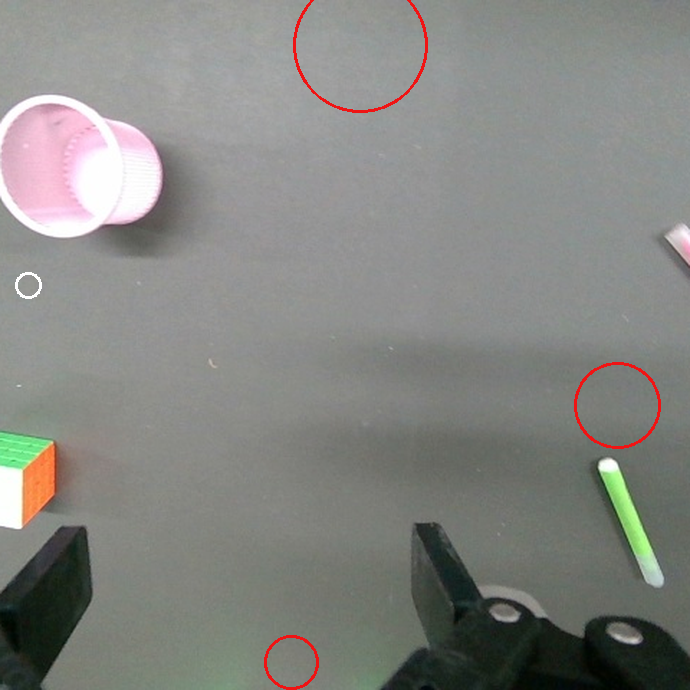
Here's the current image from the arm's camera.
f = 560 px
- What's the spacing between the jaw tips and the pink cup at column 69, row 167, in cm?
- Around 37.2 cm.
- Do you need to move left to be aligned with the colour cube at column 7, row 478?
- Yes.
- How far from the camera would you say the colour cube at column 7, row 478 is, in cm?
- Around 47.4 cm.
